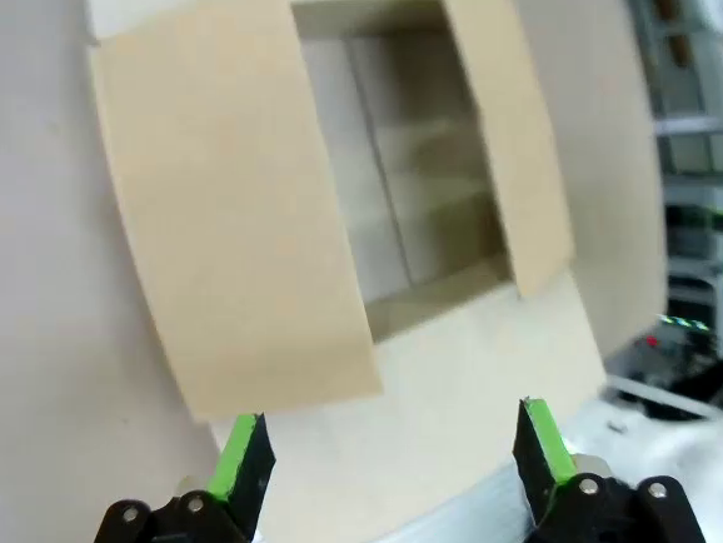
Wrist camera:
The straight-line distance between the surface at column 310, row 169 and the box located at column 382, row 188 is 19.7cm.
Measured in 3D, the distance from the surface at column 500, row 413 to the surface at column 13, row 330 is 41.8cm.
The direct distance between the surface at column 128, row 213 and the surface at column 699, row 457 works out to 75.4cm.
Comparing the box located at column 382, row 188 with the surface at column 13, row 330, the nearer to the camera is the surface at column 13, row 330.
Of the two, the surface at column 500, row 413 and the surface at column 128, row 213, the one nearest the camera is the surface at column 128, row 213.
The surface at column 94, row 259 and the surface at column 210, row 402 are 16.3cm apart.
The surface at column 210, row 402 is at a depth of 26.2cm.
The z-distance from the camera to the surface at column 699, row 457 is 49.8cm.
